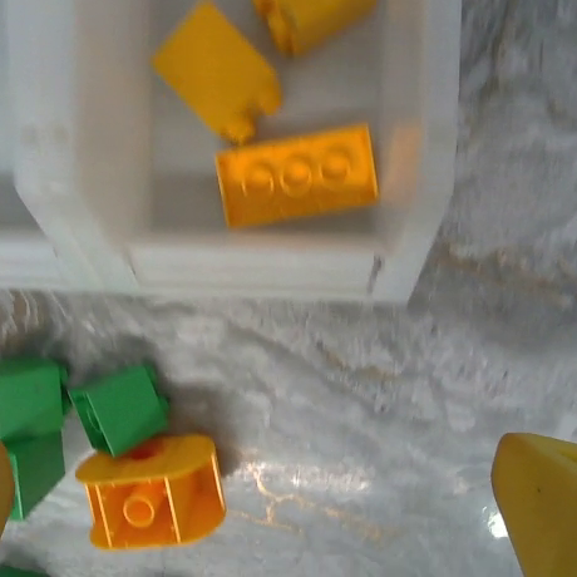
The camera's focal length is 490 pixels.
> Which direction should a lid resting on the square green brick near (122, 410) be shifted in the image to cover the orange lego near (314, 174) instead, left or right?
right
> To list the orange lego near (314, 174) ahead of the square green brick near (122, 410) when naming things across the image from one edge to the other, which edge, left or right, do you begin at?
right
